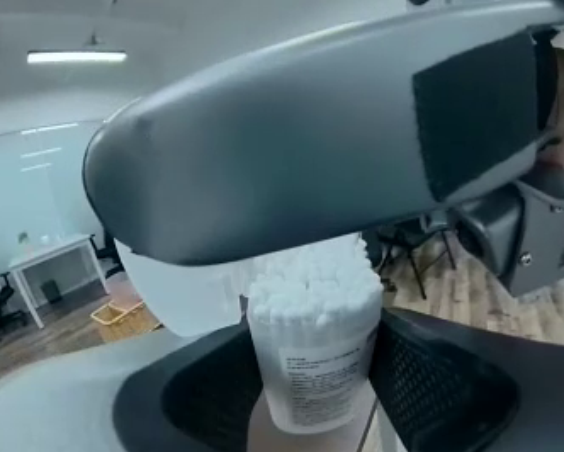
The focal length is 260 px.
Question: Find the distance between pixel x=170, y=58 and the camera. I need it in feet.
Answer: 12.2 ft

Question: Which is closest to the camera between pixel x=123, y=63 and pixel x=524, y=320?
Answer: pixel x=524, y=320

Question: Range to pixel x=94, y=12 in feet?
Answer: 7.4 ft

Question: Give me the depth of pixel x=296, y=21. I need it in feet.
Answer: 7.6 ft

